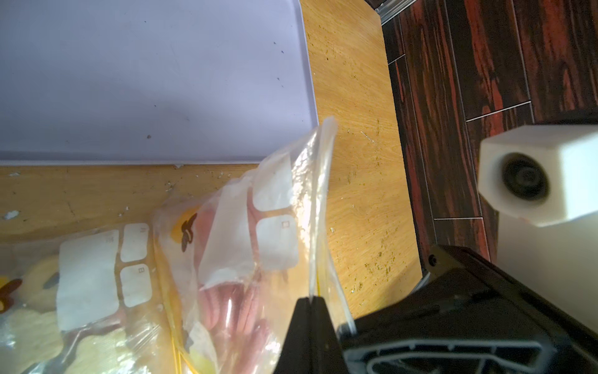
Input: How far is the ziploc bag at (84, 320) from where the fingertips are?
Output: 0.156 meters
